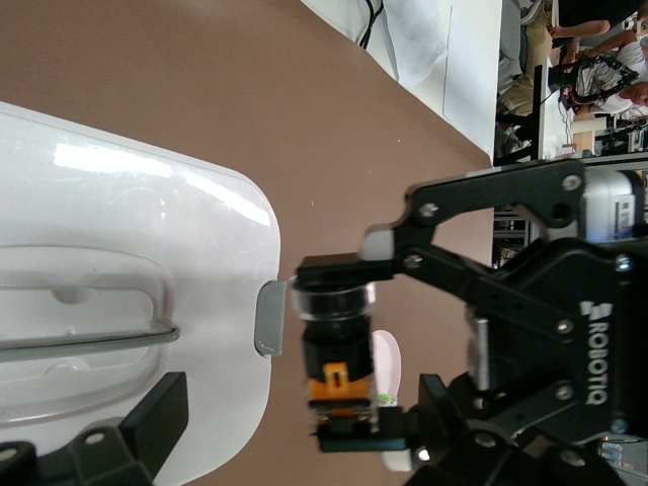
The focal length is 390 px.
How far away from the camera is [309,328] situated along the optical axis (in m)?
0.165

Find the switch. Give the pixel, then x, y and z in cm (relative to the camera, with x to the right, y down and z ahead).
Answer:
[333, 349], at (0.3, 4.1, 15.6)

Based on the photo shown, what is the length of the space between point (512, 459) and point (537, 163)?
0.100 metres

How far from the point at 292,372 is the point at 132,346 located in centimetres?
39.0

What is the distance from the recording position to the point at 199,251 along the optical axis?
0.931 feet

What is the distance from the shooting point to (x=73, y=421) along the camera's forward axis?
0.226m

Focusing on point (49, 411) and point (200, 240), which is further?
point (200, 240)

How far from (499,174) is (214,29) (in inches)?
17.19

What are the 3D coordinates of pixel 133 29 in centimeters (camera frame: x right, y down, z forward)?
(-19.4, -21.8, 38.9)

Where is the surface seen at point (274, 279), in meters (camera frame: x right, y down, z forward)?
(-0.045, 0.028, 0.338)

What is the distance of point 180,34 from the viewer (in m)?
0.427

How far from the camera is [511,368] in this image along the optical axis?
0.154m

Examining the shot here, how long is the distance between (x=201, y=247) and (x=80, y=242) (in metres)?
0.079

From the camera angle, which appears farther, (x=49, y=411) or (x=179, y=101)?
(x=179, y=101)

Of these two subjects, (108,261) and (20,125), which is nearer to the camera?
(20,125)

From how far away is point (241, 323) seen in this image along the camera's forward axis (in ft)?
1.027

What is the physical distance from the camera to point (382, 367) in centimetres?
73.8

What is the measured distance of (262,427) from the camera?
0.534 metres
